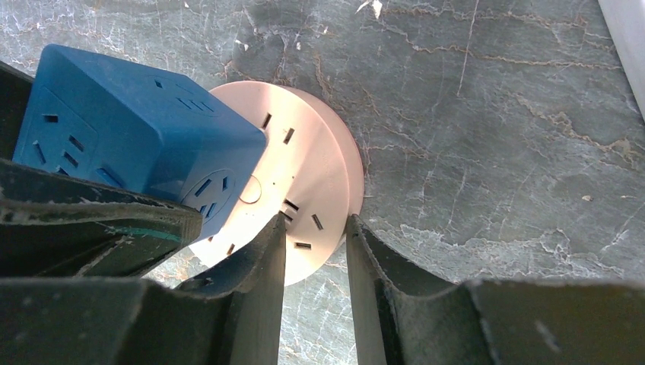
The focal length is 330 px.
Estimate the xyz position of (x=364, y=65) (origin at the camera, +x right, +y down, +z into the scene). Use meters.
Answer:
(0.021, -0.057, 0.158)

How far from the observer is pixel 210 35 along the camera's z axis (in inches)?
7.30

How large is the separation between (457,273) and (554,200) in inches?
2.08

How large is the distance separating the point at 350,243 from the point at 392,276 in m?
0.046

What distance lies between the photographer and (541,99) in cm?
13.5

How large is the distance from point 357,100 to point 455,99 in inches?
1.77

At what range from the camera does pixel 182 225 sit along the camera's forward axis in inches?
4.41

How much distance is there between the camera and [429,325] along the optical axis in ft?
0.152

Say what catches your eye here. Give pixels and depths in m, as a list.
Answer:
- cube [129, 114]: 0.097 m

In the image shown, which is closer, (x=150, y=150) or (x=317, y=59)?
(x=150, y=150)

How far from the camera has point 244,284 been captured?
72 mm

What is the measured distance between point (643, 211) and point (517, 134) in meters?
0.055

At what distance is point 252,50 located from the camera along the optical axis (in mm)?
178

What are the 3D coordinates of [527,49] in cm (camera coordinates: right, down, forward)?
(8.5, -5.5, 13.4)

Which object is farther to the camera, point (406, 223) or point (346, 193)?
point (406, 223)

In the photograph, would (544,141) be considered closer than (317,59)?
Yes

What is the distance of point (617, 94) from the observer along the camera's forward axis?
12.6 cm

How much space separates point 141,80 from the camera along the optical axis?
0.118 m
